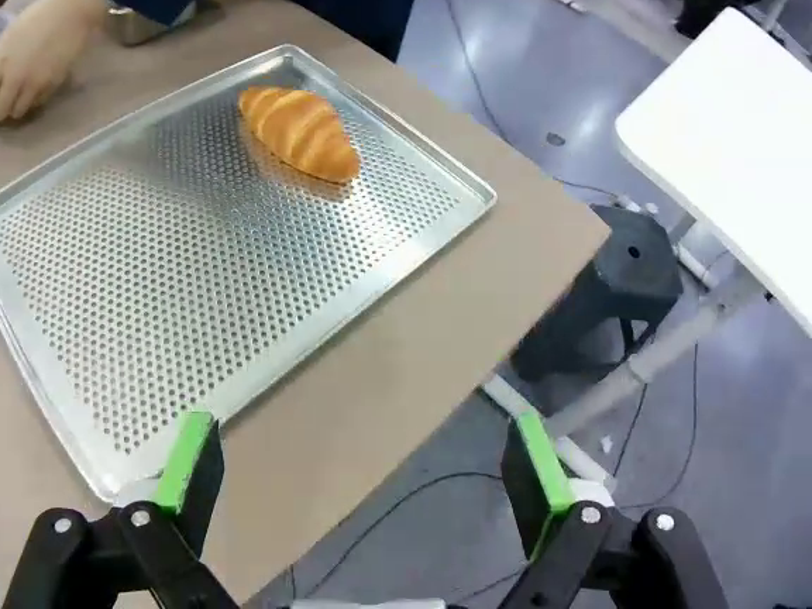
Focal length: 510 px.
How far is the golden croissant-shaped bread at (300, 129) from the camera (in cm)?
45.3
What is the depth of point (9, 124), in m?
0.444
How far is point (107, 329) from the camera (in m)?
0.343
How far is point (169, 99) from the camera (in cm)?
47.1
